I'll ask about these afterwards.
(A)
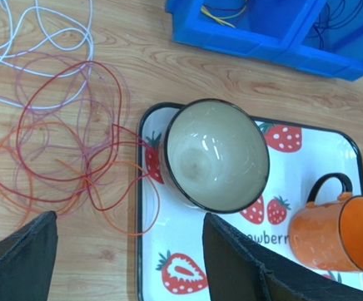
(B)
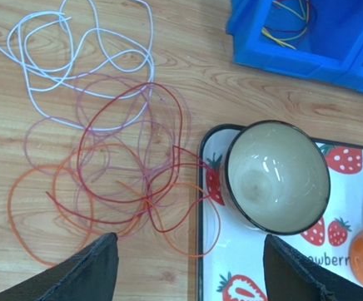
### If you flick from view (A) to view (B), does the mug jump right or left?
Right

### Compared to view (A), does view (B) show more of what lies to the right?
No

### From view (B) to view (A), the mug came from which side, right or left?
Right

